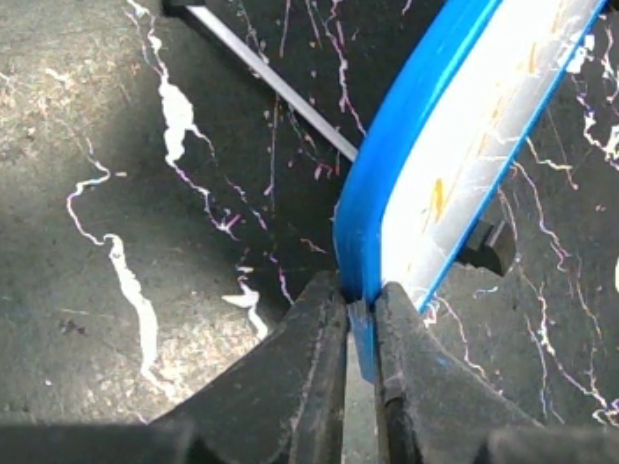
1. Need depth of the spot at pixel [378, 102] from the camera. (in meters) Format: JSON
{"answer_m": 0.304}
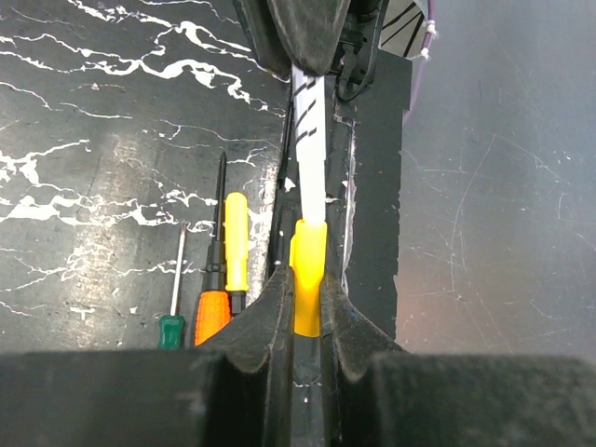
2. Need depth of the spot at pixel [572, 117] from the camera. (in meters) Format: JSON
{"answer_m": 0.508}
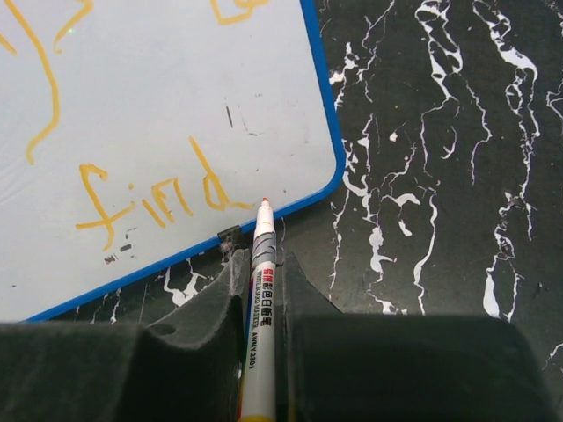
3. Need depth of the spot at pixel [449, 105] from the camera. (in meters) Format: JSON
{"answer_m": 0.274}
